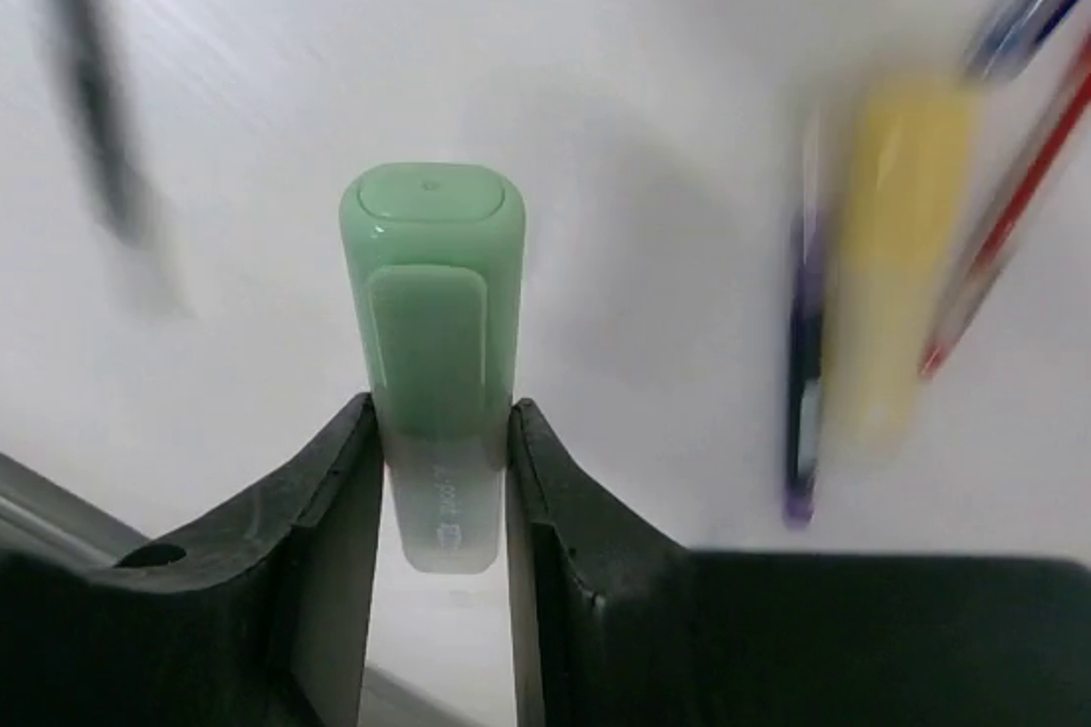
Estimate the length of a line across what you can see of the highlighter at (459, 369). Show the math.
True span ≈ 2.1 cm
Opposite edges: (367, 369), (513, 369)
Apparent span = 513 - 367 = 146 px
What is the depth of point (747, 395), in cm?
24.2
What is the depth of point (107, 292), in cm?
25.0
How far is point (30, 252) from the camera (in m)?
0.245
